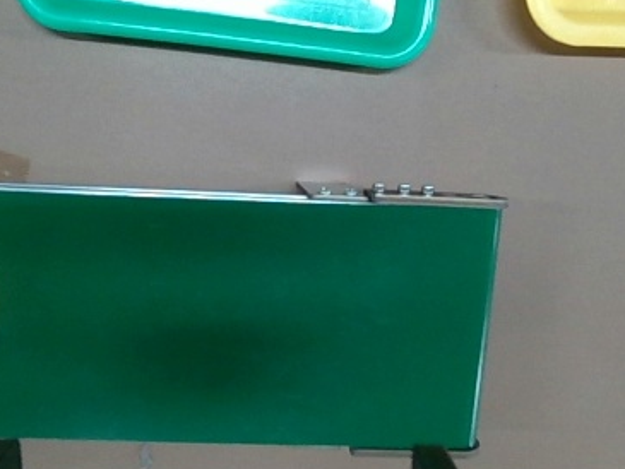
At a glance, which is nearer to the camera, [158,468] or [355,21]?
[355,21]

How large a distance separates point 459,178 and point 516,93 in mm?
66

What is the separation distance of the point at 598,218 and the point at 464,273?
13.3 cm

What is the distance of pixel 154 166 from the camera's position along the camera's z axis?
42.7 centimetres

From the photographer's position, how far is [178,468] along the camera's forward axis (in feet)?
1.552

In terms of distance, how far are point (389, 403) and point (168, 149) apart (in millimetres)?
211

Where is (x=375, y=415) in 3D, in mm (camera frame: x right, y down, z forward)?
(37, 108, 403)

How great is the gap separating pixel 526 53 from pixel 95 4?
0.906 feet

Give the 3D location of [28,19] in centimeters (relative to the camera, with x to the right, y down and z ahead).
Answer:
(-17.8, -13.5, 40.0)

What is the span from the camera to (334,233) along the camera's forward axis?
37.7 centimetres

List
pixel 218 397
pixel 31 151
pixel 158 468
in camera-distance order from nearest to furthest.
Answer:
pixel 218 397, pixel 31 151, pixel 158 468

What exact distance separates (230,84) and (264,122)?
33mm

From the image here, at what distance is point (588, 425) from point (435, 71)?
0.279 m

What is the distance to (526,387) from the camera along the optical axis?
1.591 ft

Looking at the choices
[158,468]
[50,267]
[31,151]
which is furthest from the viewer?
[158,468]

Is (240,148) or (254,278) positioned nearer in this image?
(254,278)

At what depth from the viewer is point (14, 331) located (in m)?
0.367

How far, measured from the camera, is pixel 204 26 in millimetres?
395

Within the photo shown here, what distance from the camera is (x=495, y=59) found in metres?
0.435

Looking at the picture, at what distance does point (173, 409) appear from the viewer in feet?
1.266

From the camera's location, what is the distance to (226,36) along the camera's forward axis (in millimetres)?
391

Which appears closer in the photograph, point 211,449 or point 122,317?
point 122,317

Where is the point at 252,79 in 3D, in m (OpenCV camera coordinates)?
(-0.039, -0.100, 0.422)
